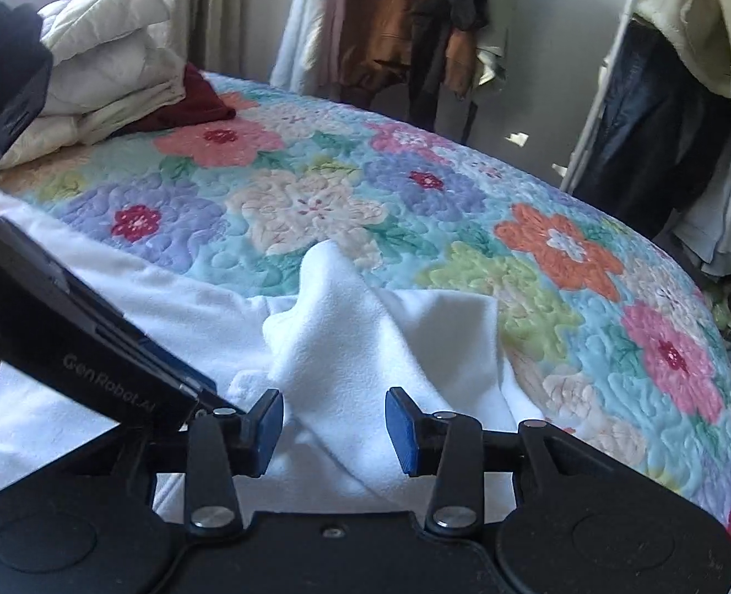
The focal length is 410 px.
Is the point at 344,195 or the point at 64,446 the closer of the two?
the point at 64,446

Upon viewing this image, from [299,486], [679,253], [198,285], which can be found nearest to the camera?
[299,486]

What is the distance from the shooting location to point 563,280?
1.249 feet

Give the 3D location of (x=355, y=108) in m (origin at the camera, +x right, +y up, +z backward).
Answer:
(-0.014, 0.327, -0.664)

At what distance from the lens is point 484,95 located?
849 mm

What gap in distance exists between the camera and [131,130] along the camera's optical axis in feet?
1.427

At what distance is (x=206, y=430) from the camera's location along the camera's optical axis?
0.084 meters

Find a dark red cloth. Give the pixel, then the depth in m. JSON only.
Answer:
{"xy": [189, 106], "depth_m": 0.483}

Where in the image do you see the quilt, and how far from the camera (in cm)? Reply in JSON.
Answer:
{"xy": [585, 276], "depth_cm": 39.9}

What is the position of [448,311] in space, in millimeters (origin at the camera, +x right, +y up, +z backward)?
(52, -9, -254)

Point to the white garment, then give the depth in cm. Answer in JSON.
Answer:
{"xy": [337, 331], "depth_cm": 19.5}

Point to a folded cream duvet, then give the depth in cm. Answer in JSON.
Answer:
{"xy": [112, 71], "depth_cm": 36.0}

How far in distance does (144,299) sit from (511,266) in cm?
31.8

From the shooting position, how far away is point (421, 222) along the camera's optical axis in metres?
0.408

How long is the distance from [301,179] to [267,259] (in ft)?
0.477

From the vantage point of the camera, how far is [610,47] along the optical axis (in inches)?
32.52

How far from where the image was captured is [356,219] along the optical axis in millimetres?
381

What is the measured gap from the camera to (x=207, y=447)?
76mm

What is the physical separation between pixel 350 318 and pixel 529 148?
3.655ft

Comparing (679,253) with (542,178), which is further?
(542,178)

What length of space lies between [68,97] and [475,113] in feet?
2.772
